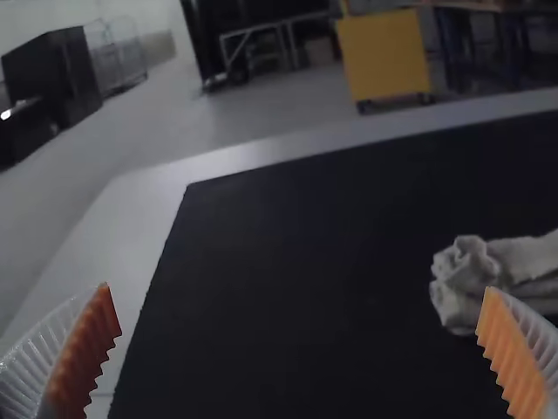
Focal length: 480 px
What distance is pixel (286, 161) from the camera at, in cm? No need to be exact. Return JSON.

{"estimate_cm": 89}

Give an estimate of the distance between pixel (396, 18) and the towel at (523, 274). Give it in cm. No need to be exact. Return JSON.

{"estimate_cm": 340}

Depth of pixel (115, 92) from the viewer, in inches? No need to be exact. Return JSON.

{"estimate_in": 255}

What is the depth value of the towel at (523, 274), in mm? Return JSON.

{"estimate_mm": 415}

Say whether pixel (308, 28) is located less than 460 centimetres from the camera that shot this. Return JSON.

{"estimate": false}

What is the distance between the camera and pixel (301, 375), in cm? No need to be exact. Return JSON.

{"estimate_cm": 39}

